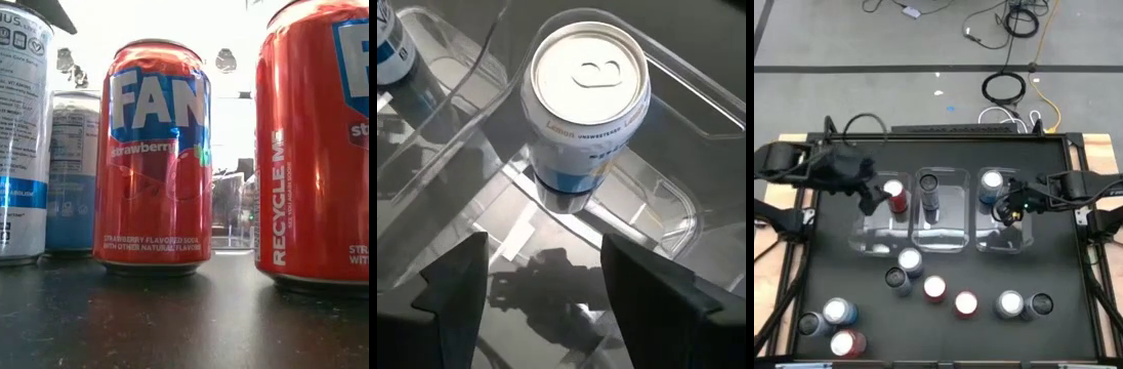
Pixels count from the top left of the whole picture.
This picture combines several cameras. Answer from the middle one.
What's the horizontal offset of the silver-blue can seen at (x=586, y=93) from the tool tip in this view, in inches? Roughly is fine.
right by 1

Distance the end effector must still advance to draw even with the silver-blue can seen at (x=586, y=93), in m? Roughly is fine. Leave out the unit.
0.07

